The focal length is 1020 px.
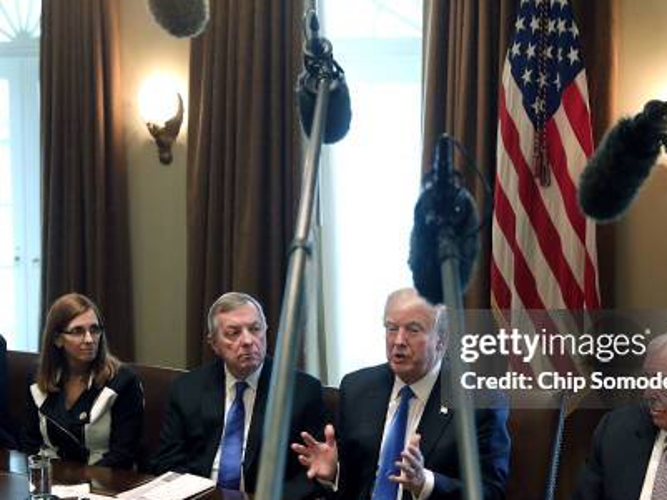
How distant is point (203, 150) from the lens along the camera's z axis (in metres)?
5.22

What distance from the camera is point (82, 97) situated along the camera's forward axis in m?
5.49

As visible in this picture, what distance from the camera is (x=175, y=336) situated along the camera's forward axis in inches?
221

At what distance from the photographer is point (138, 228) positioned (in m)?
5.63

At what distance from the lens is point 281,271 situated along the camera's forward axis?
200 inches

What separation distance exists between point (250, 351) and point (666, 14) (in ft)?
7.66

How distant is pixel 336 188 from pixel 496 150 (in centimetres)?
105

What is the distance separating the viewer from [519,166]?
4.23 m

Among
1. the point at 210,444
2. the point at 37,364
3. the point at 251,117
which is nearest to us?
the point at 210,444

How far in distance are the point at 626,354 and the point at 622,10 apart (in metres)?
1.50

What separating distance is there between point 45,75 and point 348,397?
3057mm

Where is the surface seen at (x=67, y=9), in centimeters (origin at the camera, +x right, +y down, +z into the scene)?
(-144, -130, 553)

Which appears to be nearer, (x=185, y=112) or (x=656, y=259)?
(x=656, y=259)

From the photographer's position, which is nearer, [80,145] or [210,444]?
[210,444]

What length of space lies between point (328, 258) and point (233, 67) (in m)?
1.08

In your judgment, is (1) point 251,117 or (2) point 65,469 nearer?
(2) point 65,469

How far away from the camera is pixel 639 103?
14.5ft

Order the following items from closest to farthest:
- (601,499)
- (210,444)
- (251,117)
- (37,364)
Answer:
(601,499) < (210,444) < (37,364) < (251,117)

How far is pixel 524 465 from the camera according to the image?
3.32 metres

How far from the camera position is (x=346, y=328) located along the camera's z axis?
5.39 meters

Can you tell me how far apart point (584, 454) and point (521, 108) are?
154 cm

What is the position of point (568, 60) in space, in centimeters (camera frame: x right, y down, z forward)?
(96, -78, 418)

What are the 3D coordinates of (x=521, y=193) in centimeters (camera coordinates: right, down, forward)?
(78, -23, 423)
